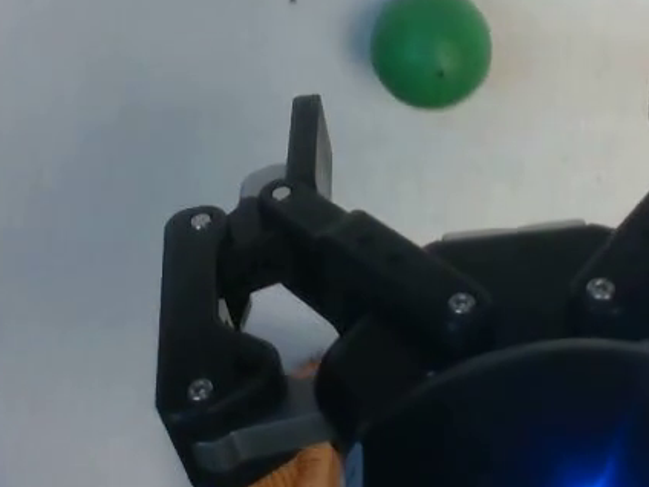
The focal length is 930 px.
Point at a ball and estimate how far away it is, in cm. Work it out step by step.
Pixel: (430, 46)
Edges: (369, 46), (490, 46)
Size in pixels = 490 - 369 = 121 px
Physical size ≈ 4.3 cm
Depth = focal length · physical size / size in pixels = 930 · 4.3 / 121 = 33.0 cm
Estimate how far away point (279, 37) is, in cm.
36.0
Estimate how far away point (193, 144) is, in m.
0.390
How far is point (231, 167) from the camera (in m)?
0.396
